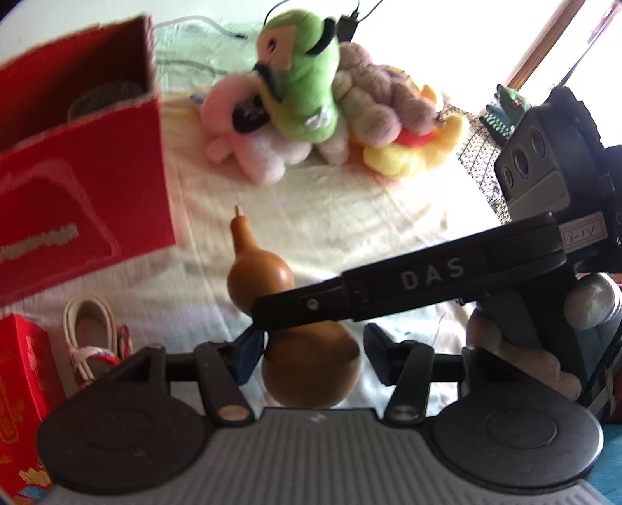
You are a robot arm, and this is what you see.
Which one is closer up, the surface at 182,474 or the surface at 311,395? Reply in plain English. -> Of the surface at 182,474 and the surface at 311,395, the one in front from the camera's view is the surface at 182,474.
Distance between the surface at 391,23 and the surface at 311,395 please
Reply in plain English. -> Measured in 3D, the distance from the surface at 391,23 to the surface at 311,395 is 912 millimetres.
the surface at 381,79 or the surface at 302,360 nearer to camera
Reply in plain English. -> Of the two, the surface at 381,79 and the surface at 302,360, the one nearest the camera is the surface at 302,360.
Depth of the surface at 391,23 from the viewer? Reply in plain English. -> Seen from the camera, the surface at 391,23 lies at a depth of 611 millimetres.
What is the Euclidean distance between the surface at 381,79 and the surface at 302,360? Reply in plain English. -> The direct distance between the surface at 381,79 and the surface at 302,360 works out to 283 millimetres.
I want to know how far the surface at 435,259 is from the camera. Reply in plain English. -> The camera's distance to the surface at 435,259 comes out to 94 millimetres.
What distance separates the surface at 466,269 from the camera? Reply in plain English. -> The camera sees the surface at 466,269 at a depth of 89 millimetres.
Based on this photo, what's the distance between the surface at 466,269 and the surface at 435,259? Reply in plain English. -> Straight-line distance, the surface at 466,269 to the surface at 435,259: 11 millimetres.
